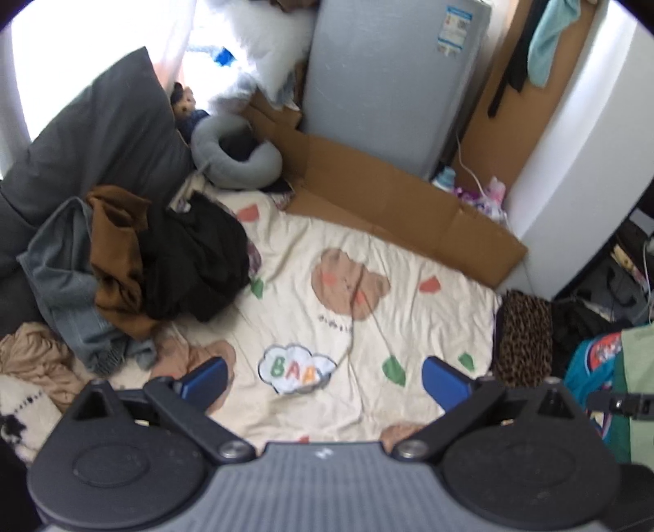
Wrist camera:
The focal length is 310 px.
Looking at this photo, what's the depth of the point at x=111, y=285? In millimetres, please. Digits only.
505
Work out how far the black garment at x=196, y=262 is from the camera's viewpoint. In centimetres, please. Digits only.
58.8
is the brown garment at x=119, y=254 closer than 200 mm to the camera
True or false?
false
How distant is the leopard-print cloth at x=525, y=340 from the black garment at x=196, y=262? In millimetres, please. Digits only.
839
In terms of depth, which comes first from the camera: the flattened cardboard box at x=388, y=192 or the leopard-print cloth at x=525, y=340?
leopard-print cloth
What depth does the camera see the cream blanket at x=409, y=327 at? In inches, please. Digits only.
28.6
